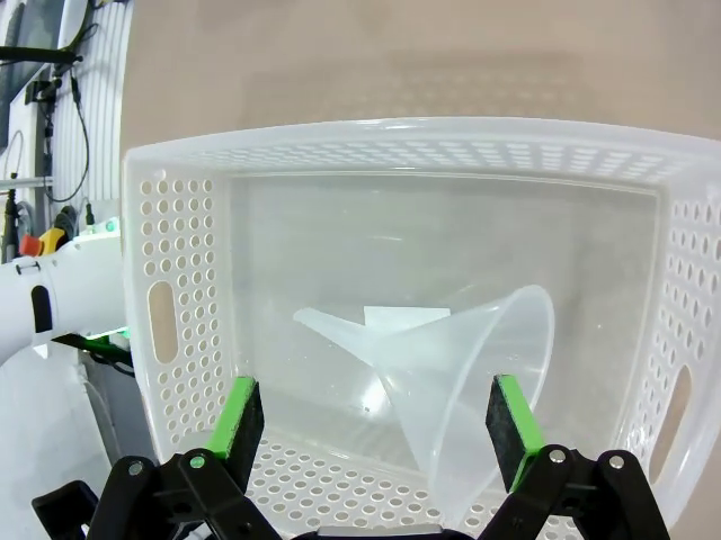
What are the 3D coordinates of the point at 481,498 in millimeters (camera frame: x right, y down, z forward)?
(72, 137, 217)

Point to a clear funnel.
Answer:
[451,359]

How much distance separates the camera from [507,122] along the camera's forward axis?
0.116 m

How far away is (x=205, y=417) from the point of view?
268mm

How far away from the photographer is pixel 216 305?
273mm

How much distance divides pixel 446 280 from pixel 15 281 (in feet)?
1.545

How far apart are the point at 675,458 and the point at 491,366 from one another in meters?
0.107

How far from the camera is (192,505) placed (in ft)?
0.276

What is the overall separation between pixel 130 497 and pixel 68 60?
2.353 ft

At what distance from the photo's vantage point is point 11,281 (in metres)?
0.347

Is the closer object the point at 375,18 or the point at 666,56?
the point at 666,56

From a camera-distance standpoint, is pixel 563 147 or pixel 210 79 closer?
pixel 563 147

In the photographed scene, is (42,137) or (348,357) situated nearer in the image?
(348,357)

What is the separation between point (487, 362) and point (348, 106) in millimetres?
158

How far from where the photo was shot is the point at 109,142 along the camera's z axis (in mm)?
533

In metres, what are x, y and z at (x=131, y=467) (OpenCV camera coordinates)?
(-0.059, 0.048, 0.083)

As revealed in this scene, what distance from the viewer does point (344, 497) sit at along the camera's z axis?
0.221 metres

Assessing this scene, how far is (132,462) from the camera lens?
8.5cm
